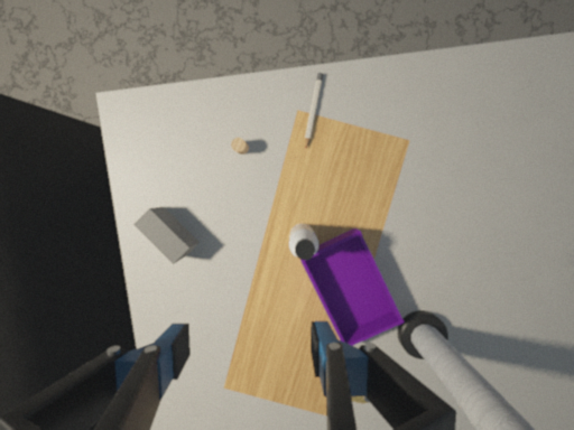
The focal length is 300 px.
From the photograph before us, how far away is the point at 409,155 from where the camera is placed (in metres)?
0.558

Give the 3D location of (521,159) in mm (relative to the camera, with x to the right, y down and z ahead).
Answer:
(432, -102, 555)

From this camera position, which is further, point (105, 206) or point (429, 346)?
point (105, 206)

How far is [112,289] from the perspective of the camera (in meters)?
0.795

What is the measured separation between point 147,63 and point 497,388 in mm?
1432

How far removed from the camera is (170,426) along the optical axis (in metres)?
0.612

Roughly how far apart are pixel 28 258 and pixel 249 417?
52.3 cm

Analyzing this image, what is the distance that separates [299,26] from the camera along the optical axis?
1.127m

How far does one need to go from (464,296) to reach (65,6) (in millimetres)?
1611

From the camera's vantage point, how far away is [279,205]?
0.571m

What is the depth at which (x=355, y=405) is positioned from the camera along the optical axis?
600 millimetres

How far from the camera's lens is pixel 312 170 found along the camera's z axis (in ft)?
1.851

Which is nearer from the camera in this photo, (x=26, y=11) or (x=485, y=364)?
(x=485, y=364)

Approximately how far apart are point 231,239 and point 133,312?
24.5 centimetres

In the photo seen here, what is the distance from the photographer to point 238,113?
1.833 feet

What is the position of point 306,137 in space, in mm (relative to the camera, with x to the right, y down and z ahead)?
(36, -142, 549)

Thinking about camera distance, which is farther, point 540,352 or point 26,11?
point 26,11
